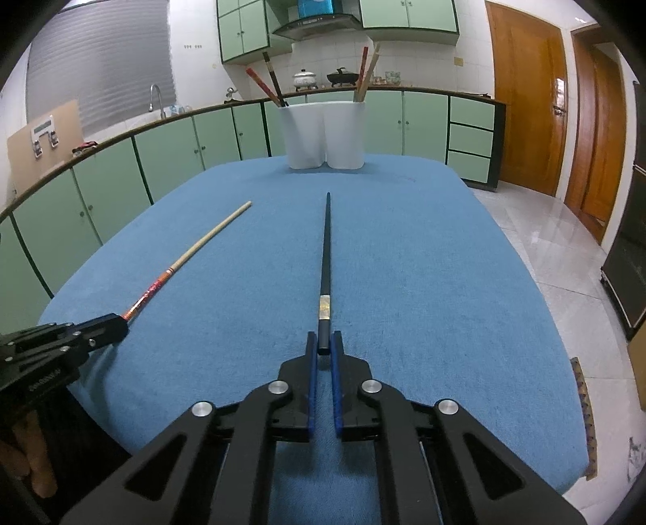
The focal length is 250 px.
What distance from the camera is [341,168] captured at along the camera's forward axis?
1.342 feet

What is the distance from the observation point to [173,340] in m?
0.145

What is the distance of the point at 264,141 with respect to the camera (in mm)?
2143

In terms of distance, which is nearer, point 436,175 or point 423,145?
point 436,175

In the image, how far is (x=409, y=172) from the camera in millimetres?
384

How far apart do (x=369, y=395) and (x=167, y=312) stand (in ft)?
0.545

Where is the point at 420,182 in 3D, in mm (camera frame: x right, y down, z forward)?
(147, -140, 337)

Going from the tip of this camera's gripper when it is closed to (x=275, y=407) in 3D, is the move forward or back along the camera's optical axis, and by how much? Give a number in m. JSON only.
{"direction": "back", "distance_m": 0.060}

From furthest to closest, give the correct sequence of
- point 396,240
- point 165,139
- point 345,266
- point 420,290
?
point 165,139, point 396,240, point 345,266, point 420,290

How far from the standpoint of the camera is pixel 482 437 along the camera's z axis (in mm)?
47

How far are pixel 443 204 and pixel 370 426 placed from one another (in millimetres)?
284

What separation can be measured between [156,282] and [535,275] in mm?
1335

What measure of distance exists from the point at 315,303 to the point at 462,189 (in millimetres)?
304

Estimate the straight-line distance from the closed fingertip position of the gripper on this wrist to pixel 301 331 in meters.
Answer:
0.023

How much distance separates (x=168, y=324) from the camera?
6.15 inches

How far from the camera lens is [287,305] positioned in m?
0.164

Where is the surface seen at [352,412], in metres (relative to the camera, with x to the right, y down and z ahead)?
(0.009, 0.042, 0.067)

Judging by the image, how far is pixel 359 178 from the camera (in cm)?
35.9

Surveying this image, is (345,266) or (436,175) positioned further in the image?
(436,175)

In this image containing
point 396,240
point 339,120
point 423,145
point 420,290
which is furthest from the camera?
point 423,145

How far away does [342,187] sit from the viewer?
0.329 metres

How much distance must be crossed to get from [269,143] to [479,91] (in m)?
2.168

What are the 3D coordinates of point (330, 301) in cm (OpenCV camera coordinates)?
(0.4, 1.6, 15.2)

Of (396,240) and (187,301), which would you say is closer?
(187,301)

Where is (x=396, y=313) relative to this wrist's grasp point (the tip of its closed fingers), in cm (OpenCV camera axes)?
(4.5, -1.3, 2.2)

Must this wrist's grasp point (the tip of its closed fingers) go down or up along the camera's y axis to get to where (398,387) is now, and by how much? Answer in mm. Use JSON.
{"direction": "down", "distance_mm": 20}

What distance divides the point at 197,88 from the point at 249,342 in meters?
2.701
